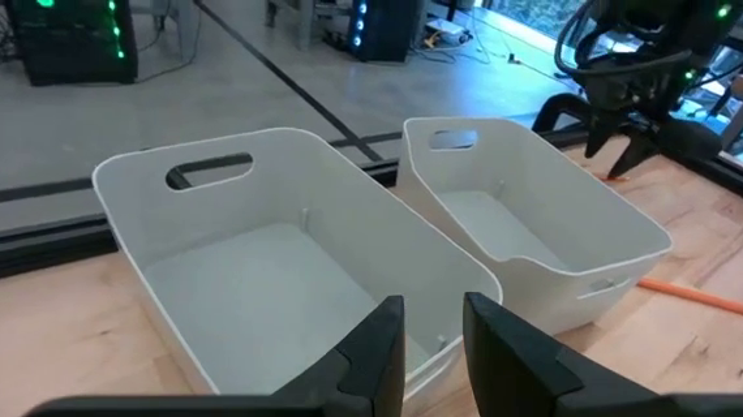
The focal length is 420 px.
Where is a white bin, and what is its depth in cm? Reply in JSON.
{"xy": [566, 243], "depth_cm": 39.0}
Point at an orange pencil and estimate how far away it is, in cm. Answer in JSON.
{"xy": [741, 310], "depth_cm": 38.6}
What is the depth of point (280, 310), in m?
0.274
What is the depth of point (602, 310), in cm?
32.3
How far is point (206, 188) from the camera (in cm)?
27.6
